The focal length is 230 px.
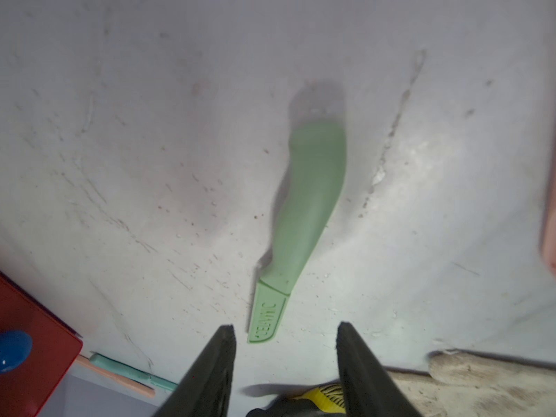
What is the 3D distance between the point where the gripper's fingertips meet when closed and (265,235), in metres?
0.041

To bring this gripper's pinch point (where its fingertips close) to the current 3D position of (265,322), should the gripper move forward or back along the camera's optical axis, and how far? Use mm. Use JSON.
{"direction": "forward", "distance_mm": 60}

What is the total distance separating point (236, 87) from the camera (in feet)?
0.232

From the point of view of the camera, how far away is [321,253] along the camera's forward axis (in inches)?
4.38

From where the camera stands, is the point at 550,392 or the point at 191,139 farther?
the point at 550,392

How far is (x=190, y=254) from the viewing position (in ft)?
0.437

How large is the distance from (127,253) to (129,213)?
3.8cm

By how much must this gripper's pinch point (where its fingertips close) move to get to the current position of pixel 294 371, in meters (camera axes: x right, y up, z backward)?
(0.013, -0.096, -0.130)

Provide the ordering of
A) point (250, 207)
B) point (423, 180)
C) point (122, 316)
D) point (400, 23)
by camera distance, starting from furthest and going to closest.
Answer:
1. point (122, 316)
2. point (250, 207)
3. point (423, 180)
4. point (400, 23)

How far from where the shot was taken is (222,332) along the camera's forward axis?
0.088 m

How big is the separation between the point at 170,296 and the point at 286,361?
4.59 inches

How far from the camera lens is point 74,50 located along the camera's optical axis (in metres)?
0.073

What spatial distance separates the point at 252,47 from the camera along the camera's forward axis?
0.207 feet

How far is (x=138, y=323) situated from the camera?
8.79 inches

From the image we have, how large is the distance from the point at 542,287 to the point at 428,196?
0.232ft

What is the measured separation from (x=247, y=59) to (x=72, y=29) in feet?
0.176

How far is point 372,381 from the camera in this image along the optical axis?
0.065 m

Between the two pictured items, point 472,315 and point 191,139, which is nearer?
point 191,139

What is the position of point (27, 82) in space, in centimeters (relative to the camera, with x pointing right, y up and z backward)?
(-8.8, 4.2, -8.3)

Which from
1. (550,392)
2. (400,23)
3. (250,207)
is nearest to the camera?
(400,23)

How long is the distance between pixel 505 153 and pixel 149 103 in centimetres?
11.2

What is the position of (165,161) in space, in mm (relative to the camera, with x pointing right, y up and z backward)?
(-45, 17, -94)

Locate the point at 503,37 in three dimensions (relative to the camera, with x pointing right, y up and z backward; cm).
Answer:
(5.2, 3.7, -5.2)

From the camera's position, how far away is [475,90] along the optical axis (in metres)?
0.059

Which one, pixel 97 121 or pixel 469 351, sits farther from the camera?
pixel 469 351

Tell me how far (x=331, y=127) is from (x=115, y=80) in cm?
7.2

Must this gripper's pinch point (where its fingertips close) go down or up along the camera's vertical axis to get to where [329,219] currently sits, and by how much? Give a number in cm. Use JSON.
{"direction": "up", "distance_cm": 4.5}
